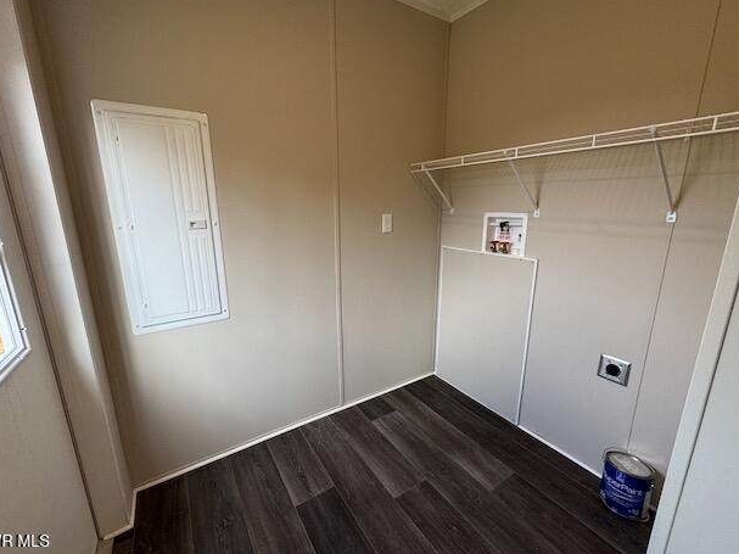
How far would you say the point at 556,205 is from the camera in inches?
65.6

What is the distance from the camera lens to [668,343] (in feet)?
4.48

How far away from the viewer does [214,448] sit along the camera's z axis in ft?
5.79

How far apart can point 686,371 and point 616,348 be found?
24 cm

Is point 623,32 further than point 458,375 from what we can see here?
No

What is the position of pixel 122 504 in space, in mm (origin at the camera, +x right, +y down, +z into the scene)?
(-1078, 991, 1363)

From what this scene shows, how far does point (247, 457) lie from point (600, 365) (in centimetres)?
195

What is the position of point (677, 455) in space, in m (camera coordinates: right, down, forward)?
(0.86, 0.50, 0.90)

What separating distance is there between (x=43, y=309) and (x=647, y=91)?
2.44 meters

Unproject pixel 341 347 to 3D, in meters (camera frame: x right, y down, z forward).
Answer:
(-0.19, 0.47, 2.11)

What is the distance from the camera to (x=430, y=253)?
238 centimetres

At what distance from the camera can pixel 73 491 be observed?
113 cm

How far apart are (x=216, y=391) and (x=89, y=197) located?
108 cm

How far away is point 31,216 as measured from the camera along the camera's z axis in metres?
1.02

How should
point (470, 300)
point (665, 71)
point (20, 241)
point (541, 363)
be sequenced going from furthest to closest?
point (470, 300) → point (541, 363) → point (665, 71) → point (20, 241)

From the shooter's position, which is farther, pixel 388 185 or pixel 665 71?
pixel 388 185

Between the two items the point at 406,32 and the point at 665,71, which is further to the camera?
the point at 406,32

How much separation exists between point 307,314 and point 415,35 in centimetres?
186

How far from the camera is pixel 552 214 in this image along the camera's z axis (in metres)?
1.69

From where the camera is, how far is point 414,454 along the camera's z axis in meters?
1.83

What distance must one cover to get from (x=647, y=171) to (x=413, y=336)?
1.66 m

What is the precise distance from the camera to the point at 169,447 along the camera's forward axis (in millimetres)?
1626

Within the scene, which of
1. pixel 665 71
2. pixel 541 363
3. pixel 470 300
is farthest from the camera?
pixel 470 300
